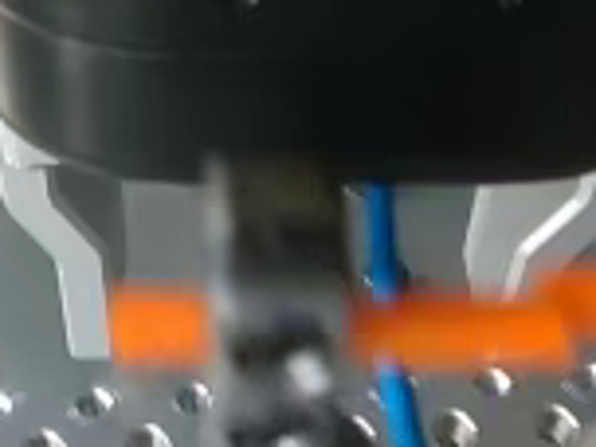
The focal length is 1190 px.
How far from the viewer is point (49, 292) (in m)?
0.247

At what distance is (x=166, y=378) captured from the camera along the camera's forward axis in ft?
0.777

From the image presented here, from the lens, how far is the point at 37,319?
0.243m

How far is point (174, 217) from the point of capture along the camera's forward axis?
0.857 ft

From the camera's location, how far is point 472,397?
239 millimetres

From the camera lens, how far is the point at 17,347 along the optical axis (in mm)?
238

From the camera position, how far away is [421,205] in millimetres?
269
